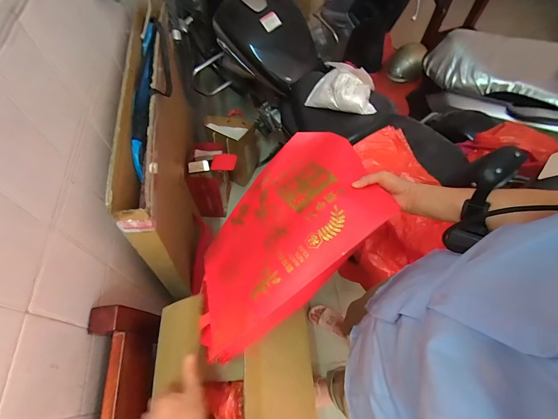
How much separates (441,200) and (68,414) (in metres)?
0.770

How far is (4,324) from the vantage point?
1.330 feet

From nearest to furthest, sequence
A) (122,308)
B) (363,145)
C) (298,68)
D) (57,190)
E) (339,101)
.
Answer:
(57,190) → (122,308) → (363,145) → (339,101) → (298,68)

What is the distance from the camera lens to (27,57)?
0.517m

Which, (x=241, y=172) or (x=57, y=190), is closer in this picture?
(x=57, y=190)

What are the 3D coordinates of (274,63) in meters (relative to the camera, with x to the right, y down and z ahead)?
(-0.018, -0.625, 1.246)

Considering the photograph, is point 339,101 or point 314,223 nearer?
point 314,223

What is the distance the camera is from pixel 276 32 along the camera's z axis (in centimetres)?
118.1

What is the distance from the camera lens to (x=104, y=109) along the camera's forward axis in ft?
2.644

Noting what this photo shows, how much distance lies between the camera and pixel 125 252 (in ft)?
2.575

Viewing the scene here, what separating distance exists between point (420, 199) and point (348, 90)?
65.0 centimetres

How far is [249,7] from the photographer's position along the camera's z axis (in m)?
1.158

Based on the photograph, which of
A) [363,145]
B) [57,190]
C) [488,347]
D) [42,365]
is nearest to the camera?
[488,347]

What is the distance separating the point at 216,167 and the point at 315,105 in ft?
1.728

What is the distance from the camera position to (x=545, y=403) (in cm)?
17.0

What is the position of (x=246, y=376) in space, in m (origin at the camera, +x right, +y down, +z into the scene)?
(-0.065, 0.332, 0.574)

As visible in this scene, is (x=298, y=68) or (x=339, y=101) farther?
(x=298, y=68)

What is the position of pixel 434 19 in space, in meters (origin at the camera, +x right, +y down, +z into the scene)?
(0.823, -1.004, 1.534)

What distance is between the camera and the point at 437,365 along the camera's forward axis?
0.706ft

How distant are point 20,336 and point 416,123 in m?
1.075

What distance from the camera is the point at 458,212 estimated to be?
0.497 m

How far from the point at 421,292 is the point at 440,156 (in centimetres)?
61.3

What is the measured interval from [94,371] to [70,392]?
62mm
